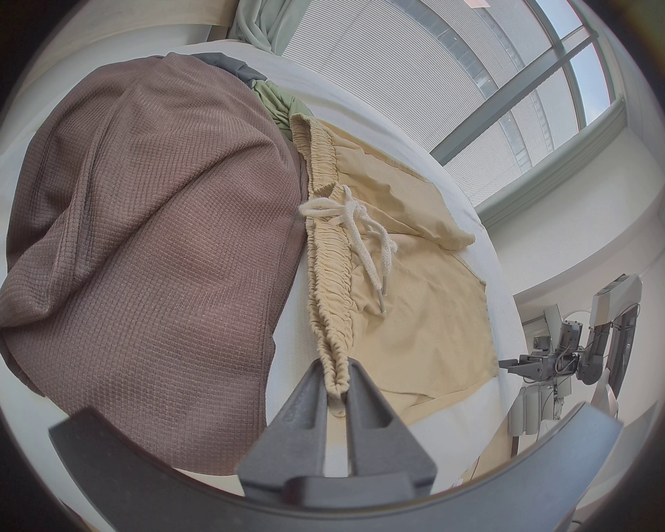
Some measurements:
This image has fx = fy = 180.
Seen from the camera, of pixel column 223, row 187 and pixel column 271, row 131 the further one is pixel column 271, row 131.
The image puts pixel column 360, row 285 at a depth of 5 inches.
Measured from the camera, the closer of pixel column 287, row 273 and pixel column 186, row 348 is pixel column 186, row 348.
